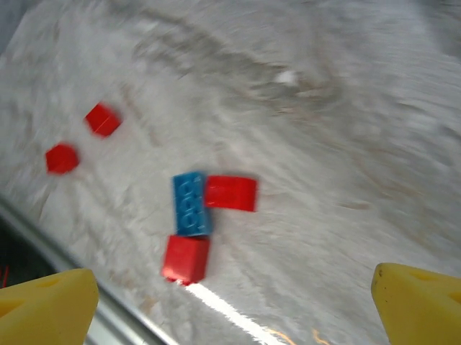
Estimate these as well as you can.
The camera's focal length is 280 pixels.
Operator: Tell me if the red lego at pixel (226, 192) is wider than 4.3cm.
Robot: No.
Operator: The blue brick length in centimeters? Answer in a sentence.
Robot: The true length of the blue brick, not its pixel size, is 6.3cm.
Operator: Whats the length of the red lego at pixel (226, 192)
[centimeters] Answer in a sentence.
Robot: End to end, the red lego at pixel (226, 192) spans about 5.0cm.
